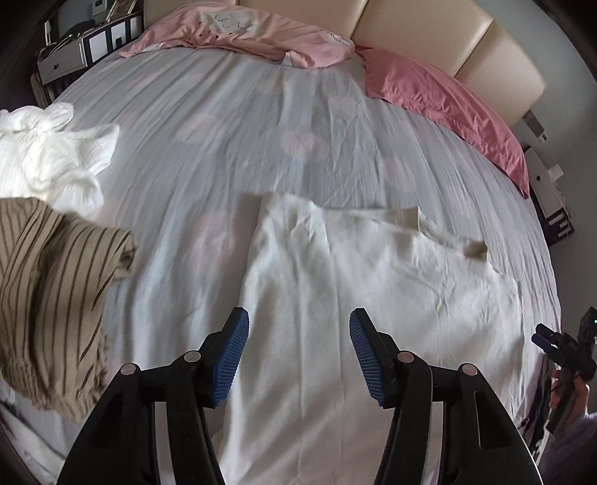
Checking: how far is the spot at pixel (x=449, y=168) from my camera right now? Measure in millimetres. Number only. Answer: 393
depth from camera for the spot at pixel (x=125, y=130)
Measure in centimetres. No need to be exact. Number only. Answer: 25
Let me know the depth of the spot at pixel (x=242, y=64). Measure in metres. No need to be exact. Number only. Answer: 0.39
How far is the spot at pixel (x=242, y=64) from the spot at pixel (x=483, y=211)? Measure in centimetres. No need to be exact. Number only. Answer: 63
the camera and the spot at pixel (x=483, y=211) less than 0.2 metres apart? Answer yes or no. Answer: no
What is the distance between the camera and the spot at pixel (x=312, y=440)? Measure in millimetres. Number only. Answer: 157
